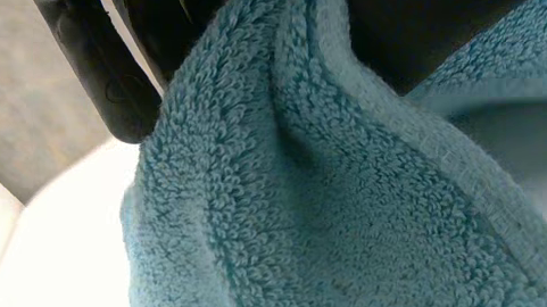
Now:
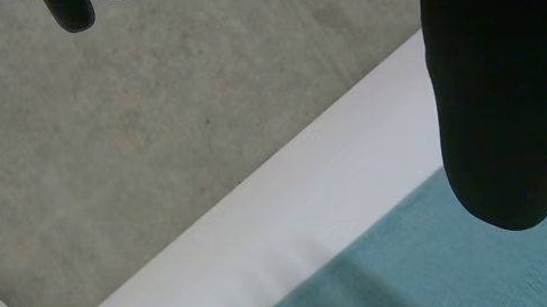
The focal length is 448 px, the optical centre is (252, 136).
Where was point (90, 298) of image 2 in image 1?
[56, 165]
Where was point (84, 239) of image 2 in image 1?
[52, 112]
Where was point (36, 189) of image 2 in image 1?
[6, 62]
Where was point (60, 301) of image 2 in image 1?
[29, 165]
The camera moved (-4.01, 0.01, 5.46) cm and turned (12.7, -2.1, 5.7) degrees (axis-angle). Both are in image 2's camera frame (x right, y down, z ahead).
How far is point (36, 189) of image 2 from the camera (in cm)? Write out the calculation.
Same point in image 1: (6, 62)
Lens distortion: small
Corrected for the turn = (6, 62) rotated by (-12.7, 2.1, -5.7) degrees = (27, 186)
Disparity in x = 27 − 36 = -9 px, too small to triangulate
Depth by eye ≈ 58.3 cm
